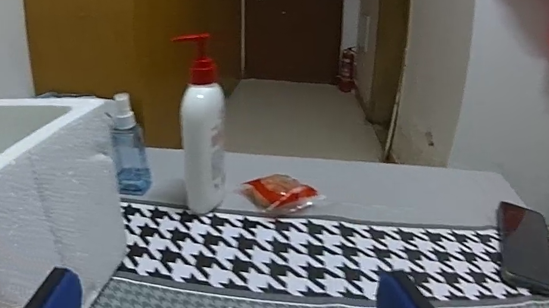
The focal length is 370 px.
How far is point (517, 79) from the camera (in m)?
1.013
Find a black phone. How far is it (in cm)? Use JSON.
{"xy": [525, 245], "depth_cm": 31.7}
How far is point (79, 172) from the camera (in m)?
0.263
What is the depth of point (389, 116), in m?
2.669
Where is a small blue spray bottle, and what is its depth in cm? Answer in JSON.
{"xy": [127, 154], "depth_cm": 44.6}
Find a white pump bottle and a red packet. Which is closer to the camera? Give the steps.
White pump bottle: at (203, 143), depth ~ 38.2 cm
Red packet: at (278, 191), depth ~ 42.1 cm
Depths: 38.2 < 42.1
Closer to the camera: white pump bottle
